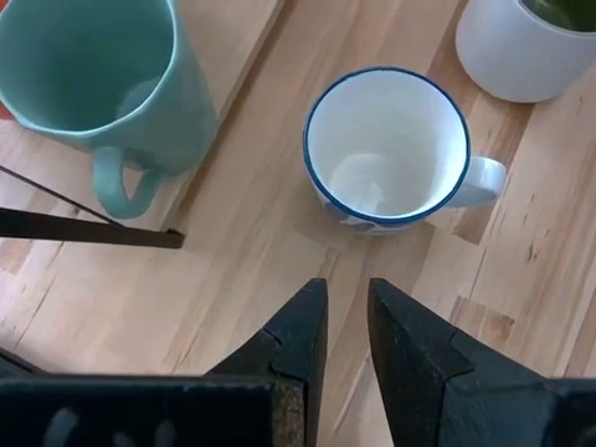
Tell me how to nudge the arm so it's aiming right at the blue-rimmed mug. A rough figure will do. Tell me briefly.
You'd go 41 millimeters to the right and 11 millimeters up.
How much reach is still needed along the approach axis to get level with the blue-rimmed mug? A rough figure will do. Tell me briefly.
Something like 194 millimeters.
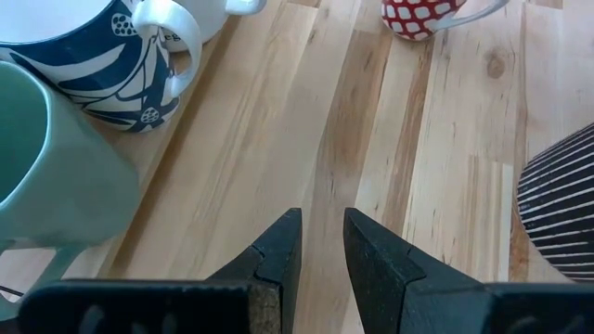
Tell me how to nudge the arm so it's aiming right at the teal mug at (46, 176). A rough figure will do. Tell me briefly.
You'd go 120 millimeters to the left and 8 millimeters up.
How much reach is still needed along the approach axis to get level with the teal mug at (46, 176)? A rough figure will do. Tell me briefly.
Something like 24 millimeters.
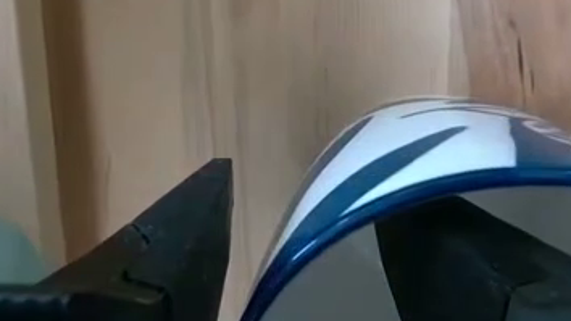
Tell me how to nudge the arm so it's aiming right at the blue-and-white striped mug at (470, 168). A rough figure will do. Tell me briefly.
You'd go 19 millimeters to the right and 21 millimeters up.
